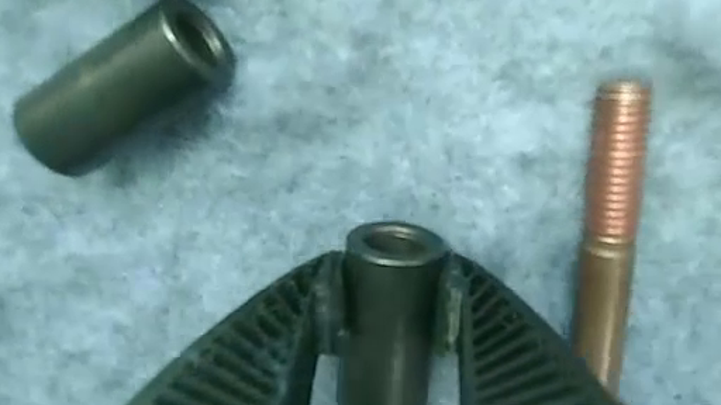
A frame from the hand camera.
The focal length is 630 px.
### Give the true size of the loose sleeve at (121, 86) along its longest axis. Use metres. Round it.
0.04 metres

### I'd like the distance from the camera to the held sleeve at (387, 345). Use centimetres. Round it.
11 centimetres

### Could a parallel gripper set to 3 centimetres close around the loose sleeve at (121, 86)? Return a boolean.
true

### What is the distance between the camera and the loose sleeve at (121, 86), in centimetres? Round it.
10 centimetres

